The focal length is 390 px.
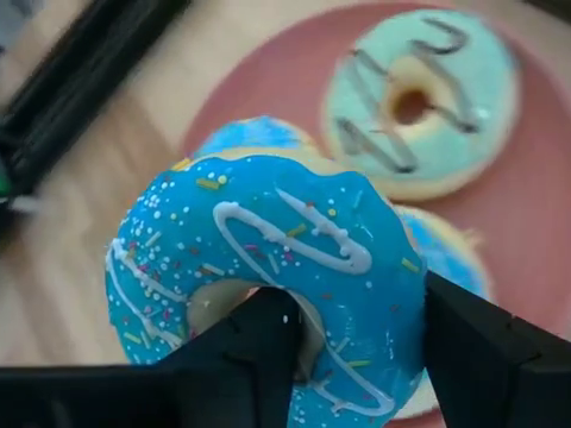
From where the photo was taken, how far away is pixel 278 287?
0.082m

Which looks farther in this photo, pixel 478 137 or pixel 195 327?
pixel 478 137

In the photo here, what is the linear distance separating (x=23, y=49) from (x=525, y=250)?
458 mm

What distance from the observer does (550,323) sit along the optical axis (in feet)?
0.459

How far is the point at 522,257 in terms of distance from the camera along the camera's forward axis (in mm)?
143

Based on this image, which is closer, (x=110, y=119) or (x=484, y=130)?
(x=484, y=130)

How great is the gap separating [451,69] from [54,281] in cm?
28.9

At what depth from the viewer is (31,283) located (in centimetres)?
29.8

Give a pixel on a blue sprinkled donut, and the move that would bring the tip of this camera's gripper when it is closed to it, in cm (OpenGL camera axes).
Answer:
(264, 274), offset (-2.4, 0.6, 2.6)

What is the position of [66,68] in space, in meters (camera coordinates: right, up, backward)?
(-0.169, 0.112, -0.311)

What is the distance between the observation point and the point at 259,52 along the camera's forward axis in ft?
0.729

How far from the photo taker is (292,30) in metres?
0.215

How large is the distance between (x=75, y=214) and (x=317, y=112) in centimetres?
20.0

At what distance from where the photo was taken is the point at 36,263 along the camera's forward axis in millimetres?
302

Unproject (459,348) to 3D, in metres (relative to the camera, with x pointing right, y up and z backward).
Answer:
(0.034, -0.027, -0.073)

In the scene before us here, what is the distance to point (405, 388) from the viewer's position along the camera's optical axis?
0.287ft

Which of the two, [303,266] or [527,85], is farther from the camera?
[527,85]

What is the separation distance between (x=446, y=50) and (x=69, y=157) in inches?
11.29
